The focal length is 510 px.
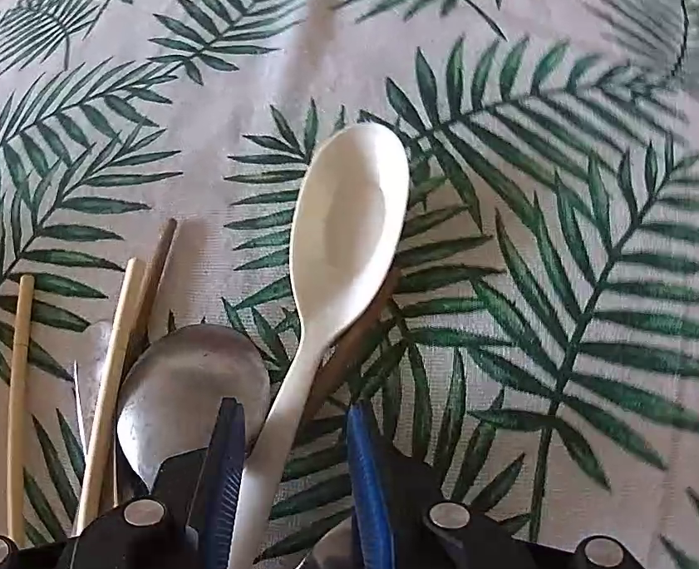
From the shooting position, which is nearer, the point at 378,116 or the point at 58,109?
the point at 378,116

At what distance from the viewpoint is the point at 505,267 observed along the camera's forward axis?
14.7 cm

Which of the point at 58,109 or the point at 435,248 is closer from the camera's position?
the point at 435,248

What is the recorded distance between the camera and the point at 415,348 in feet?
0.461

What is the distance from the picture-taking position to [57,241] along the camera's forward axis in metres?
0.169

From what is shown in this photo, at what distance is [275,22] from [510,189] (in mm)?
127

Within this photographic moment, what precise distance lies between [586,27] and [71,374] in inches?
9.50

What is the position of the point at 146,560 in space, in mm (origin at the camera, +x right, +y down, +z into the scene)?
(-30, 42, 65)

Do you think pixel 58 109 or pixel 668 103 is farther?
pixel 58 109

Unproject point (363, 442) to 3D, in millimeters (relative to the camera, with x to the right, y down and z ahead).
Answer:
(3, 33, 104)

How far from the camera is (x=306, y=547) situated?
0.400 feet

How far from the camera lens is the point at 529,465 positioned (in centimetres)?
12.4

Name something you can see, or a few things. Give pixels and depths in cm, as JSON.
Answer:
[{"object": "white ceramic soup spoon", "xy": [339, 244], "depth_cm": 14.4}]

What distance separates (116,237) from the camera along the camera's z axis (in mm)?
166

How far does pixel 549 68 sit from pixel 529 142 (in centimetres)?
4.0

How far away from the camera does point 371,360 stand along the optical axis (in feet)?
0.460

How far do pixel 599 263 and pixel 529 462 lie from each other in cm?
6.3

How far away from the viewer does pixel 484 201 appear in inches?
6.06
